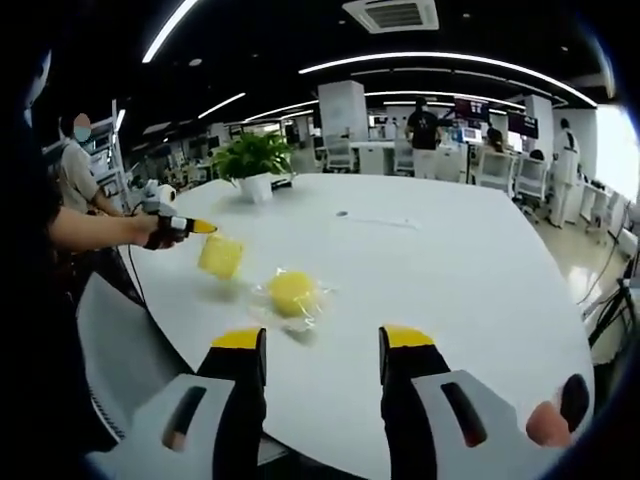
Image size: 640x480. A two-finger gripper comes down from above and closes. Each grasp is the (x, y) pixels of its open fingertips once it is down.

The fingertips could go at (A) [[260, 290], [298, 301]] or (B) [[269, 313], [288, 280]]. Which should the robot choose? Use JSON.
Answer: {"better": "B", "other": "finger_hits_object"}

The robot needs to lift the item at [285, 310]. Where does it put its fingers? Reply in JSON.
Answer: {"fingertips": [[268, 304], [318, 291]]}

